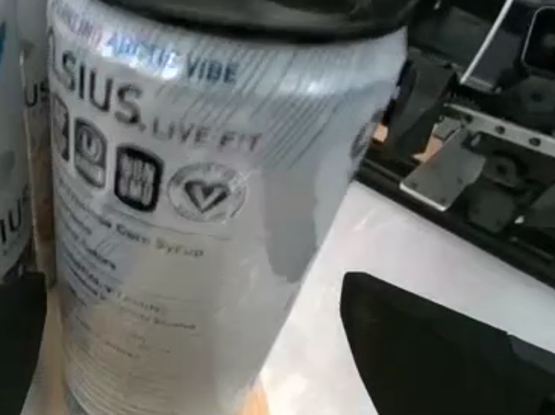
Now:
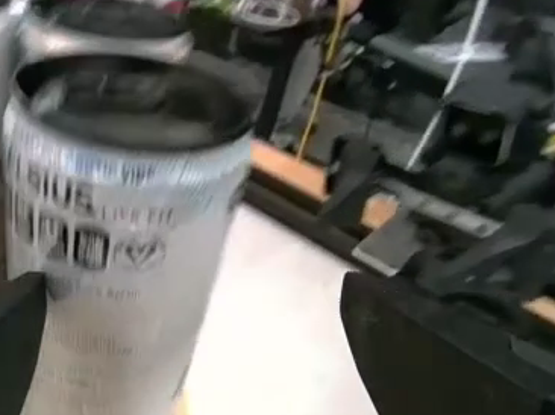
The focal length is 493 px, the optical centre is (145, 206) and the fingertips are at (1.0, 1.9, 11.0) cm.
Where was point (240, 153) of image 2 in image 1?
[388, 58]
